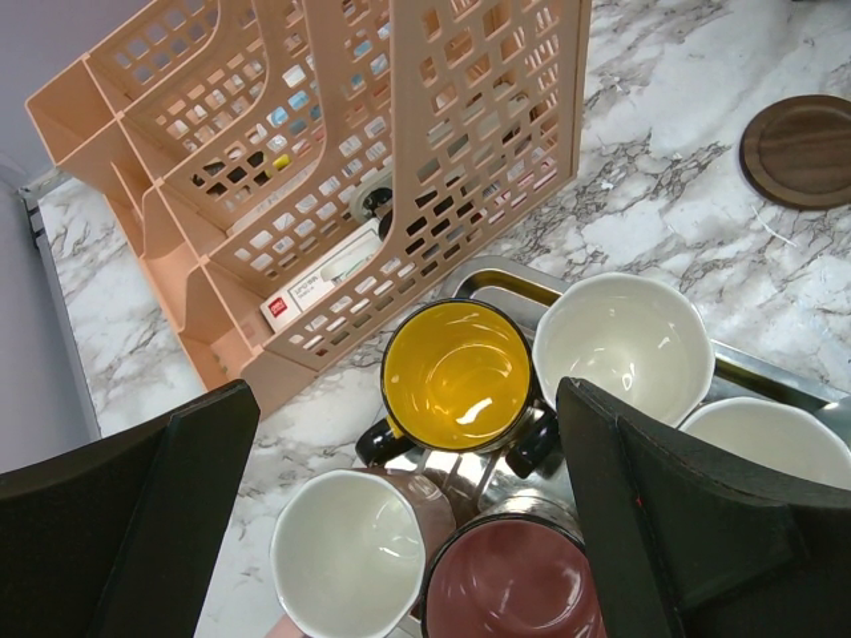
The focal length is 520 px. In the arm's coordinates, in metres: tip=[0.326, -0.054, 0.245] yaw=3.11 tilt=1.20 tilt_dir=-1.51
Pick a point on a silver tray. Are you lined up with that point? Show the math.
Silver tray: pixel (476, 481)
Spot straight below the gripper: (476, 439)
Gap right in the picture ≈ -0.013 m
Gap up in the picture ≈ -0.020 m
Picture right, in the arm's axes = (cos(yaw), sin(yaw)) = (cos(3.11), sin(3.11)) = (-1.000, 0.032)
Picture up, in the arm's axes = (-sin(yaw), cos(yaw)) = (-0.032, -1.000)
Move = gap right · picture right + gap up · picture up = -0.013 · (-1.000, 0.032) + (-0.020) · (-0.032, -1.000) = (0.014, 0.020) m
Goal = tip + move = (0.326, -0.054) + (0.014, 0.020) = (0.340, -0.034) m
Length of the move = √(0.014² + 0.020²) = 0.024 m
Lined up (within 0.02 m)? 0.024 ≥ 0.02, so no
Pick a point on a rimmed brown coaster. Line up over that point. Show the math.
Rimmed brown coaster: pixel (795, 145)
Spot straight below the gripper: (476, 439)
Gap right in the picture ≈ 0.225 m
Gap up in the picture ≈ 0.202 m
Picture right, in the arm's axes = (cos(yaw), sin(yaw)) = (cos(3.11), sin(3.11)) = (-1.000, 0.032)
Picture up, in the arm's axes = (-sin(yaw), cos(yaw)) = (-0.032, -1.000)
Move = gap right · picture right + gap up · picture up = 0.225 · (-1.000, 0.032) + 0.202 · (-0.032, -1.000) = (-0.231, -0.195) m
Goal = tip + move = (0.326, -0.054) + (-0.231, -0.195) = (0.095, -0.249) m
Length of the move = √((-0.231)² + (-0.195)²) = 0.302 m
Lined up before the move (within 0.02 m)? 0.302 ≥ 0.02, so no
